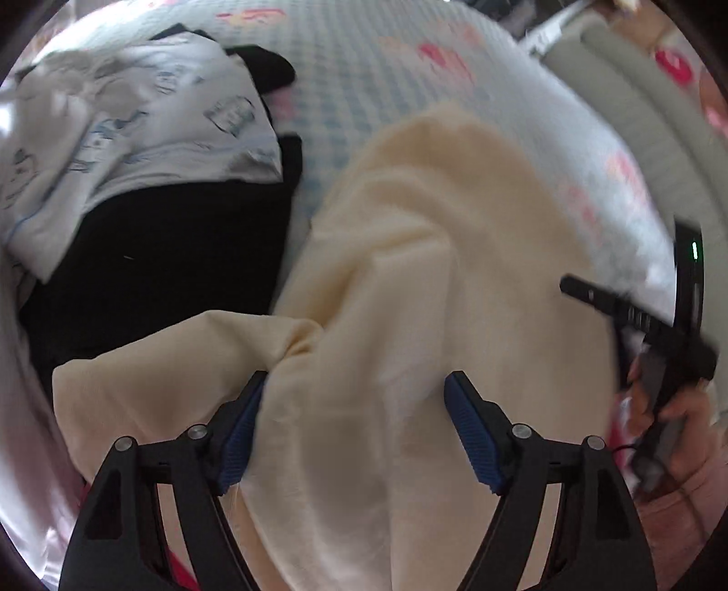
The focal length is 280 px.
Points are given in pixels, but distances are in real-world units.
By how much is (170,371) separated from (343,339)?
0.069 meters

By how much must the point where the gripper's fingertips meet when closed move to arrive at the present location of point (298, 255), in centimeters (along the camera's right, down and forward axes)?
(-3.2, -6.0, 1.7)

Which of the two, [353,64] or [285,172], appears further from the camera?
[353,64]

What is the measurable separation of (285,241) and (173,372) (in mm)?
89

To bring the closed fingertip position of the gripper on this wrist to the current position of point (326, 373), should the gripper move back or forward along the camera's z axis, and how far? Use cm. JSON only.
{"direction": "back", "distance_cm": 3.3}

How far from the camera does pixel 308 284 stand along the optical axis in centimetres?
11.6

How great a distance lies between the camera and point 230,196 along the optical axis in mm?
134

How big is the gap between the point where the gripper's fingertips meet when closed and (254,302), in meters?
0.062

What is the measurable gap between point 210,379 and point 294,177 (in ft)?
0.412

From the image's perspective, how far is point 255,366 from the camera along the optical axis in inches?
4.07

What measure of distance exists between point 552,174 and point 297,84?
1.072 ft

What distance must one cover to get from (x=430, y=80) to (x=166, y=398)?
0.396 metres

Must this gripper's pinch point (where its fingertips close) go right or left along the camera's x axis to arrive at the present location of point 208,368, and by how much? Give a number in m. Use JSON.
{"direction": "left", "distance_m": 0.057}

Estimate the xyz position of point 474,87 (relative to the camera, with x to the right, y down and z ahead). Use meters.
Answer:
(0.174, -0.320, 0.299)

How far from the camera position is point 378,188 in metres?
0.133

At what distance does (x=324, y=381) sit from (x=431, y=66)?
423 millimetres

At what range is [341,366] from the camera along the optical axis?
3.88 inches

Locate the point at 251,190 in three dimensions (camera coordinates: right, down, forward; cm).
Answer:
(-5.9, -6.2, 14.0)

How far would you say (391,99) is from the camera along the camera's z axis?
0.219m

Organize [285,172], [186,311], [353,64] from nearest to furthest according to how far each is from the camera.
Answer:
[186,311] → [285,172] → [353,64]

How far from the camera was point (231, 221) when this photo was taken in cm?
13.2

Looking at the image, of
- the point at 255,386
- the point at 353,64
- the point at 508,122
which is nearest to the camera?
the point at 255,386

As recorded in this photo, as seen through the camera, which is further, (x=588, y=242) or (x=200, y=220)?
(x=588, y=242)

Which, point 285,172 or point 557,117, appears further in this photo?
point 557,117

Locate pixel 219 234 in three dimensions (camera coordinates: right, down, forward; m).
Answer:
(-0.071, -0.035, 0.129)

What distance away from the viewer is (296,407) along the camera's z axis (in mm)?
93

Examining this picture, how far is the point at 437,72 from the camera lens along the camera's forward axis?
27.8 centimetres
